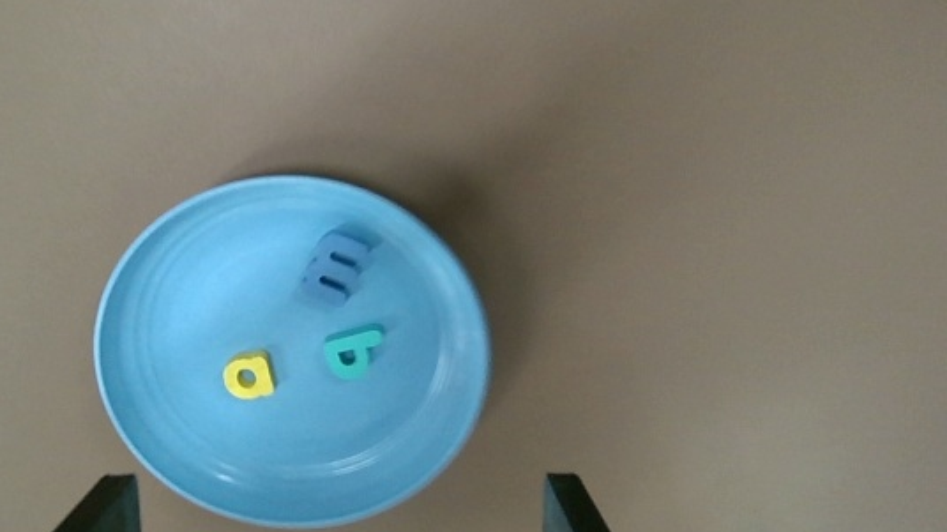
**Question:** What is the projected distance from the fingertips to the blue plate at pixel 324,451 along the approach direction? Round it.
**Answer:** ~21 cm

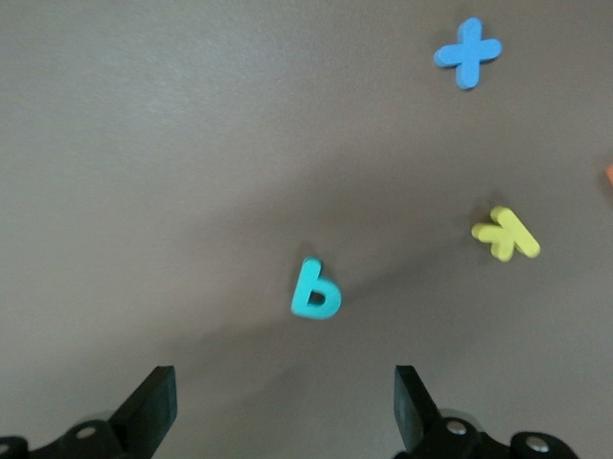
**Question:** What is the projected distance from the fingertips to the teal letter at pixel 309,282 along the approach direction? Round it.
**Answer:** ~4 cm

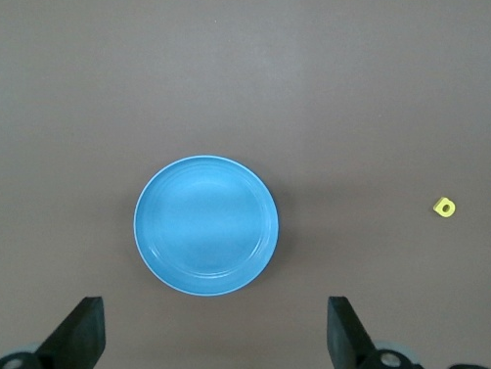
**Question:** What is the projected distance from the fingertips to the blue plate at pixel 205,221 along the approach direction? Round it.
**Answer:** ~37 cm

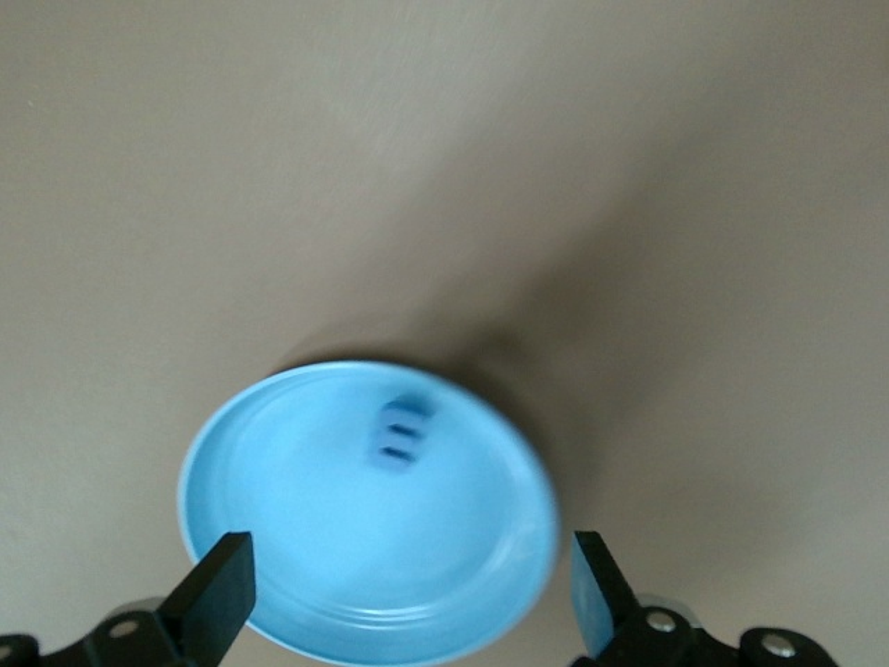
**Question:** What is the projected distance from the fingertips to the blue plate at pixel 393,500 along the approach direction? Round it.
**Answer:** ~13 cm

